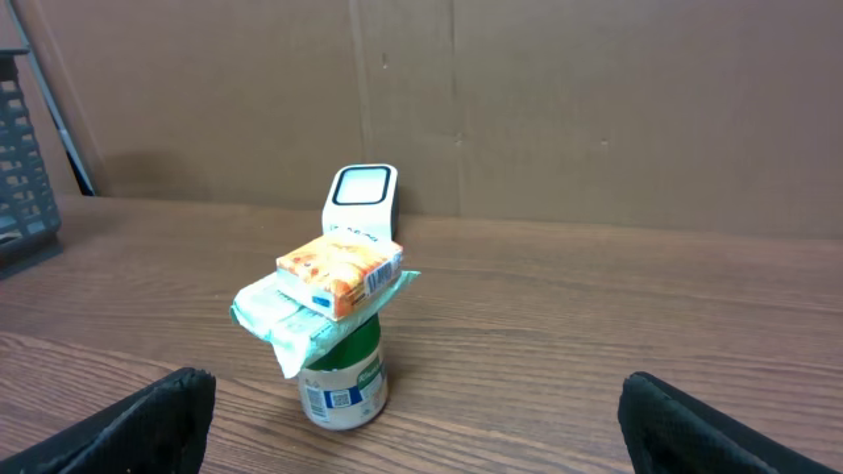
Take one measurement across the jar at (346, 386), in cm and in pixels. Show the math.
Actual span ≈ 6.7 cm
Edge pixels: (308, 415), (382, 360)
Span in pixels = √((382 - 308)² + (415 - 360)²) = 92 px
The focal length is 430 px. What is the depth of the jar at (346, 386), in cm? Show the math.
Distance = focal length · actual span / span in pixels = 430 · 6.7 / 92 = 31.3 cm
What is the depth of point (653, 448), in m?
0.082
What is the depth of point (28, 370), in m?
0.397
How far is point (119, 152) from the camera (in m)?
0.861
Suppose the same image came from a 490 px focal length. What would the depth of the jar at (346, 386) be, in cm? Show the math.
Distance = focal length · actual span / span in pixels = 490 · 6.7 / 92 = 35.7 cm
